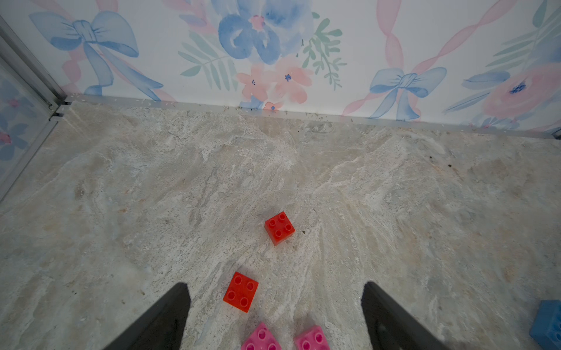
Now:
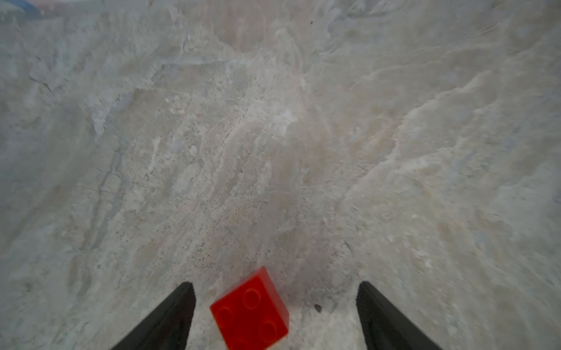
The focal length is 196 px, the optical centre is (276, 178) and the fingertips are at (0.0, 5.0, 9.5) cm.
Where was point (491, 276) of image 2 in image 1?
[364, 222]
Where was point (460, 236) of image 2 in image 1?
[353, 209]
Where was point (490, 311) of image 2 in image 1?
[364, 234]
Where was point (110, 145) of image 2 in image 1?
[211, 165]
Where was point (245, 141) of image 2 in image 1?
[273, 170]
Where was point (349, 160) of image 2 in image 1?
[314, 180]
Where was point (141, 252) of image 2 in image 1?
[226, 208]
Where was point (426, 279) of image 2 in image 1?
[343, 223]
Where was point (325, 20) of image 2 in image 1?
[303, 131]
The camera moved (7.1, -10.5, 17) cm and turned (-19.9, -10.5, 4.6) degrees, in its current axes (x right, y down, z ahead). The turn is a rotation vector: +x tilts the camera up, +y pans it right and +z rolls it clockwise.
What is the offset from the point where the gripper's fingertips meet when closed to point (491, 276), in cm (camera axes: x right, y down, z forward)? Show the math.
Match in image 1: (364, 222)
Lens distortion: small
Without the rotation = (364, 222) rotated by (19.9, 10.5, -4.6) degrees = (411, 144)
Parallax in y = 144 − 276 = -132 px
Pixels from centre = 144 − 178 = -34 px
Depth = (focal length × move down − pixels from centre × move ahead) / parallax = (196 × (-10.5) − (-34) × 17) / (-132) = (-2058 − (-578)) / (-132) = -1480 / (-132) = 11.2 cm
Right of the camera ≈ 12.3 cm
Down from the camera ≈ 5.2 cm
Offset = (right, down, depth) − fingertips = (12.3, 5.2, 11.2) − (0.0, 5.0, 9.5) = (12.3, 0.2, 1.7) cm
Between the fingers? no
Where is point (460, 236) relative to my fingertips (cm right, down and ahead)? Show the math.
Match in image 1: (353, 209)
Lens distortion: small
Without the rotation = (353, 209) rotated by (19.9, 10.5, -4.6) degrees = (399, 131)
Parallax in y = 131 − 236 = -105 px
Pixels from centre = 131 − 178 = -47 px
Depth = (focal length × move down − pixels from centre × move ahead) / parallax = (196 × (-10.5) − (-47) × 17) / (-105) = (-2058 − (-799)) / (-105) = -1259 / (-105) = 12.0 cm
Right of the camera ≈ 11.3 cm
Down from the camera ≈ 3.3 cm
Offset = (right, down, depth) − fingertips = (11.3, 3.3, 12.0) − (0.0, 5.0, 9.5) = (11.3, -1.7, 2.5) cm
Between the fingers? no
